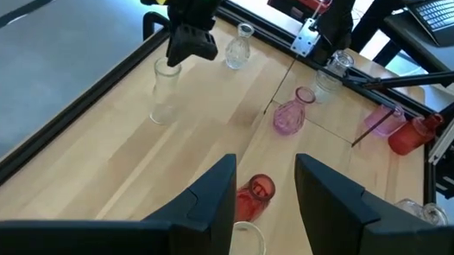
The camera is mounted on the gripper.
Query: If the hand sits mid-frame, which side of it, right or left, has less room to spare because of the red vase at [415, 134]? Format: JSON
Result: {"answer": "right"}
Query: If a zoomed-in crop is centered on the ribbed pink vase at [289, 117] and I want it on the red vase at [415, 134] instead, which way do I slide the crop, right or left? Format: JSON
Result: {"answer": "right"}
